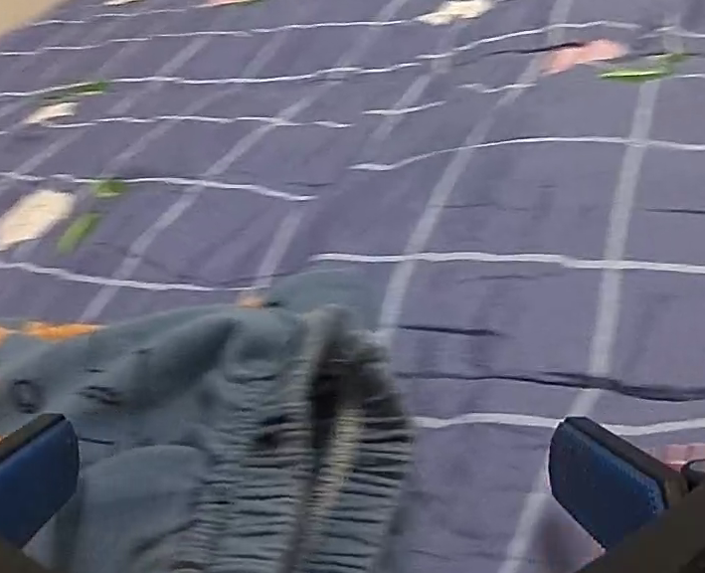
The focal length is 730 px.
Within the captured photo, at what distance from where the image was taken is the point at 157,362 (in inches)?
6.04

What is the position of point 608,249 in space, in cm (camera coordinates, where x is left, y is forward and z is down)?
(-8.2, 22.6, -1.1)

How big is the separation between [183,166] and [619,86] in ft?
0.696

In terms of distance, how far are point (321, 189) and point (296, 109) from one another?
0.089m

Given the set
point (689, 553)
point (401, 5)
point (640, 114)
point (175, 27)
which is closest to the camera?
point (689, 553)

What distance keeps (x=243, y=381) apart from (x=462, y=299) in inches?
3.76

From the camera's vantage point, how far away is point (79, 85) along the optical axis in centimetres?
49.7

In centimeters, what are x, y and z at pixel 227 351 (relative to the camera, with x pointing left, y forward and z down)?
(2.6, 15.3, 1.4)

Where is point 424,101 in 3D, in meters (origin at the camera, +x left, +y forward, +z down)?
(-0.036, 0.360, -0.092)

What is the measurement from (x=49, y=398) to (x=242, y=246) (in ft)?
0.495

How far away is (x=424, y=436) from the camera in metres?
0.196

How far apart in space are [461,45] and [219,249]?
0.198 meters

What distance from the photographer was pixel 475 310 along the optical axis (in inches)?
8.75

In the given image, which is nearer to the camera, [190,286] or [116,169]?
[190,286]

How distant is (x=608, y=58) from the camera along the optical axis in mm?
327

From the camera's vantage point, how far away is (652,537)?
0.240 ft

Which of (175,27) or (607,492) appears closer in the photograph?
(607,492)

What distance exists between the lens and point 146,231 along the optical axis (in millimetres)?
319

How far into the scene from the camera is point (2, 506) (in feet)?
0.320

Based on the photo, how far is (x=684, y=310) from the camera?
20.2 cm

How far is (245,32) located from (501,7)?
18.8 centimetres

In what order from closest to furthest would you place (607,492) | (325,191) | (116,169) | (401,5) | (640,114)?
(607,492) → (640,114) → (325,191) → (116,169) → (401,5)

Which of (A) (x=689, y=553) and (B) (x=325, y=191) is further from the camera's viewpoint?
(B) (x=325, y=191)
